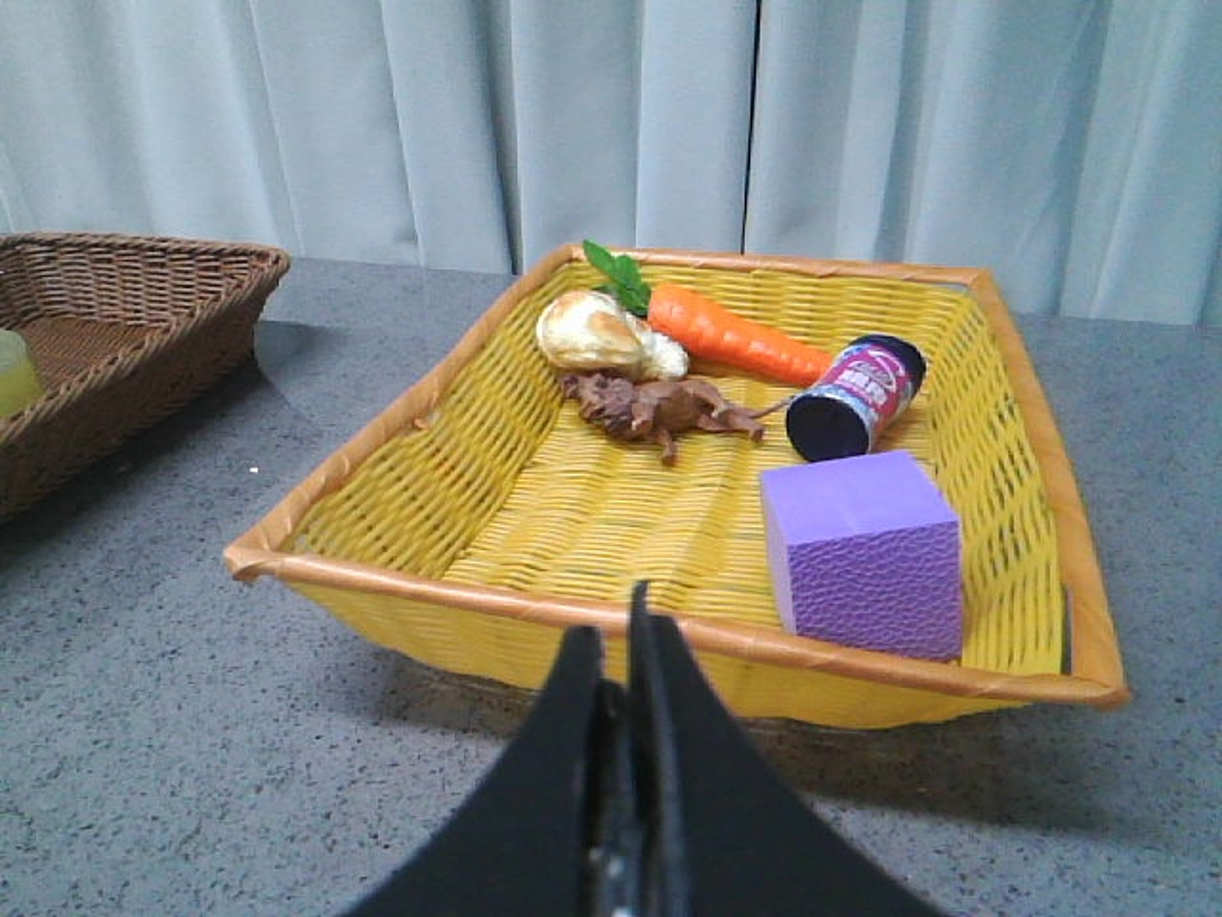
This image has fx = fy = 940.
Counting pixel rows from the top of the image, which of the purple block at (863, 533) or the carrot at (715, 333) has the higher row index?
the purple block
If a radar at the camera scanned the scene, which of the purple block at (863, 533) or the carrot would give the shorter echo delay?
the purple block
